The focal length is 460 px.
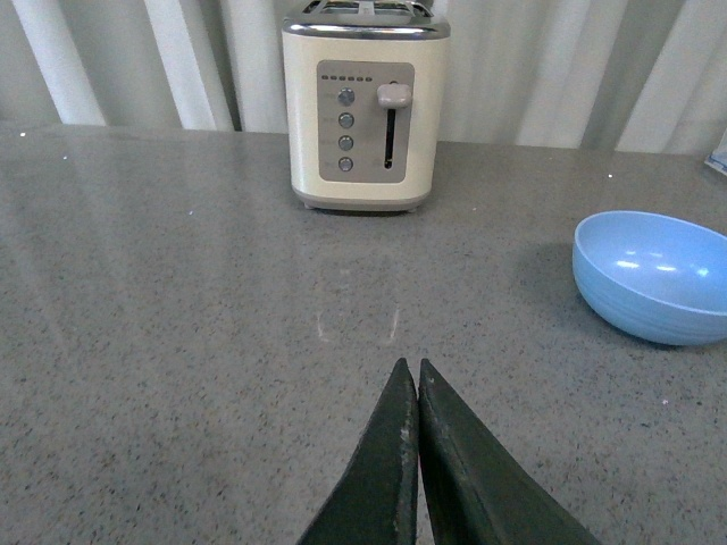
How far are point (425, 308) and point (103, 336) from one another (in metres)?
0.239

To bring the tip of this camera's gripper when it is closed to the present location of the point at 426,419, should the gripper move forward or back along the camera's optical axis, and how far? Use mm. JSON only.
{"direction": "back", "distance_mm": 21}

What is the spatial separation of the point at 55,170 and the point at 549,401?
618 mm

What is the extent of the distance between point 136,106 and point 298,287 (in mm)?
520

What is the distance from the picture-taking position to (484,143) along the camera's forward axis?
2.293 feet

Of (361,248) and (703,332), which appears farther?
(361,248)

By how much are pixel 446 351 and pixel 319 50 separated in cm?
26.6

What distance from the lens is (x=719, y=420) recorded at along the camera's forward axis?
27.7cm

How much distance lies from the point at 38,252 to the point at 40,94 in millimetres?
440

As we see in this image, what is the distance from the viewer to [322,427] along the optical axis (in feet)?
0.869

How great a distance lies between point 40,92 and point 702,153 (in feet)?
3.361

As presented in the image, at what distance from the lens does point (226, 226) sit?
1.515ft

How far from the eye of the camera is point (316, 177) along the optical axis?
0.447m

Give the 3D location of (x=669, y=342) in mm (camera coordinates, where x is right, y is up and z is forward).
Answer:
(210, -43, 308)

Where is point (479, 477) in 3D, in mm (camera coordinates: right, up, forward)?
(17, -29, 66)

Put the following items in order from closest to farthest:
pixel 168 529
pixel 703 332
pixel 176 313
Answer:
pixel 168 529
pixel 703 332
pixel 176 313

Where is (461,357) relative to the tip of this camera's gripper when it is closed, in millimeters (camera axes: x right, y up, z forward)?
(60, -33, 214)

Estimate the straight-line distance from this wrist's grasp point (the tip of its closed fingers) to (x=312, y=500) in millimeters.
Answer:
160

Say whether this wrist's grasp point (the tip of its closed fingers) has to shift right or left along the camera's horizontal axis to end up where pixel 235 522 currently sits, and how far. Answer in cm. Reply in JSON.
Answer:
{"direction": "left", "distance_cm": 7.1}

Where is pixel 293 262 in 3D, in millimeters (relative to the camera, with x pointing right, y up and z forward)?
(-63, 15, 409)

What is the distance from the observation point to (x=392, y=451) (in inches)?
2.78

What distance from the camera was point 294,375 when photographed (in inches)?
11.72

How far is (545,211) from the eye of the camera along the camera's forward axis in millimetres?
508

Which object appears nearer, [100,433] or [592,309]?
[100,433]

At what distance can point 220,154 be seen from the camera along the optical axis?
62.9cm

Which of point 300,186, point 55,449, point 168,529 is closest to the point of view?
point 168,529

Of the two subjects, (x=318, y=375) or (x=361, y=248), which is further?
(x=361, y=248)
